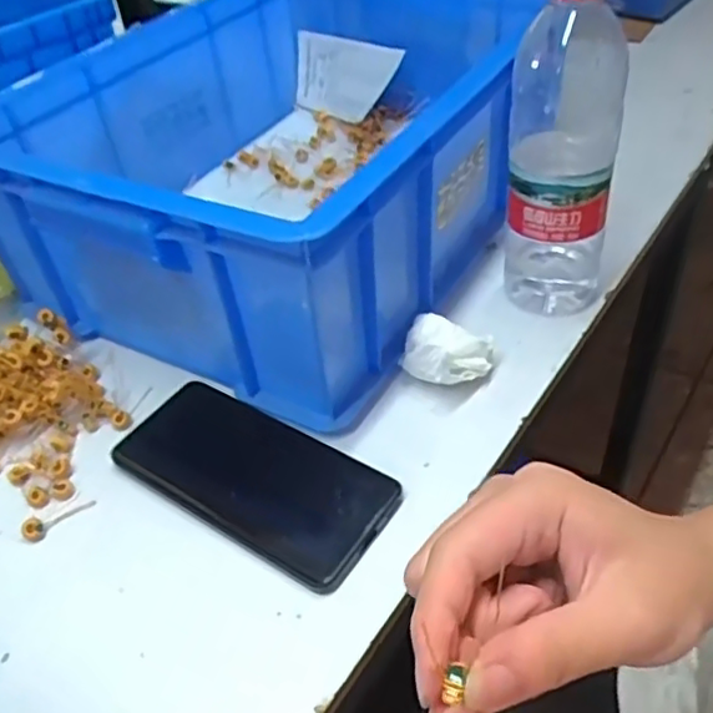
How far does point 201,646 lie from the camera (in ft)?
1.123

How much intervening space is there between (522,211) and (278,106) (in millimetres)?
341

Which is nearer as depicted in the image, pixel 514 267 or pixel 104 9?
pixel 514 267

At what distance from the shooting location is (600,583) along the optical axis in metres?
0.232

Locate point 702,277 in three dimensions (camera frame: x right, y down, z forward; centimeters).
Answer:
(73.8, -16.9, 153.1)

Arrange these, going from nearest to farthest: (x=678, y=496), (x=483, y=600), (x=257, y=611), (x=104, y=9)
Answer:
1. (x=483, y=600)
2. (x=257, y=611)
3. (x=104, y=9)
4. (x=678, y=496)

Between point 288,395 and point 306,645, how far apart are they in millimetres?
151

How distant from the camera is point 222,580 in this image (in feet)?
1.194

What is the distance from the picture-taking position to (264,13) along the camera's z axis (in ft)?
2.147

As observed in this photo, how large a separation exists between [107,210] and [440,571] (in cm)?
26.5

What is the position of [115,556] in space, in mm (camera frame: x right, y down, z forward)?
(-128, 106, 380)

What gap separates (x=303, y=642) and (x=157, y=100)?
0.437 meters

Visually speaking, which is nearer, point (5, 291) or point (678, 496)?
point (5, 291)

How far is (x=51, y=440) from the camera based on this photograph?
0.432m

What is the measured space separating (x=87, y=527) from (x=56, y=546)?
0.018 metres

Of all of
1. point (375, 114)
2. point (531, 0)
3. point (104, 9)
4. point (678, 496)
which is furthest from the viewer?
point (678, 496)

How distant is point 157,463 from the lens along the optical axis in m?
0.417

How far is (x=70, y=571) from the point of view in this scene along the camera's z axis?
378 millimetres

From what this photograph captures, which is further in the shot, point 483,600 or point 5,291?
point 5,291

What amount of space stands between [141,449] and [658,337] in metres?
1.233

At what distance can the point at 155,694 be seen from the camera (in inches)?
12.89

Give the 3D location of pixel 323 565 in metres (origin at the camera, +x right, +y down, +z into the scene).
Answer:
(-0.017, 0.105, 0.360)

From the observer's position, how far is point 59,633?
1.151 ft
